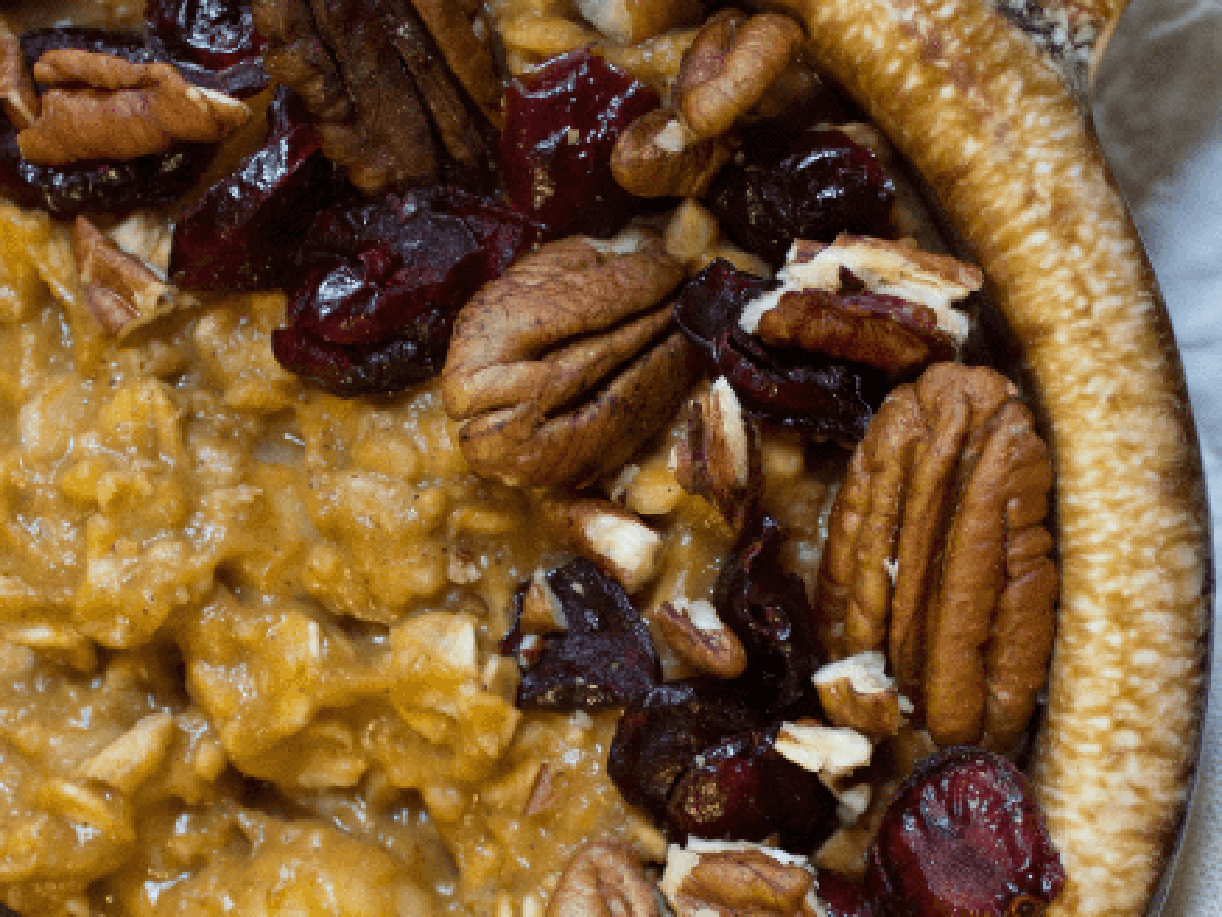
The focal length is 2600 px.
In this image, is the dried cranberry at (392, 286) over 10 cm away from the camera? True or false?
True

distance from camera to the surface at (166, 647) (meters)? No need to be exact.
0.20 m

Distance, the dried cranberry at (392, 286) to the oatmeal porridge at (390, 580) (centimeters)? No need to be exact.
2 cm

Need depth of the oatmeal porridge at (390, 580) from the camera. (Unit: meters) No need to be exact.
0.19 m

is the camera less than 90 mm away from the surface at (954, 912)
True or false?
False

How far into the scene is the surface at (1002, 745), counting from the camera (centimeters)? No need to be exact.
20 cm

